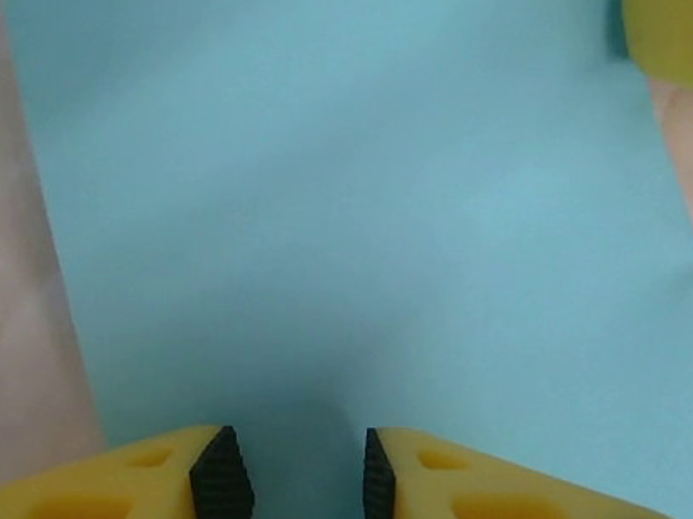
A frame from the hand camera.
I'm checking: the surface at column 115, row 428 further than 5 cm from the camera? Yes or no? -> Yes.
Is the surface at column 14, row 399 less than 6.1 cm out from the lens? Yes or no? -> No.
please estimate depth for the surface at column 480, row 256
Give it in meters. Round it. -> 0.11 m.
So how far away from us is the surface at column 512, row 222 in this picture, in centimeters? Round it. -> 11 cm.
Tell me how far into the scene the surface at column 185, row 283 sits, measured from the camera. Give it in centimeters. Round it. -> 9 cm.
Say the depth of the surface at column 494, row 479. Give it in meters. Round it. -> 0.08 m.
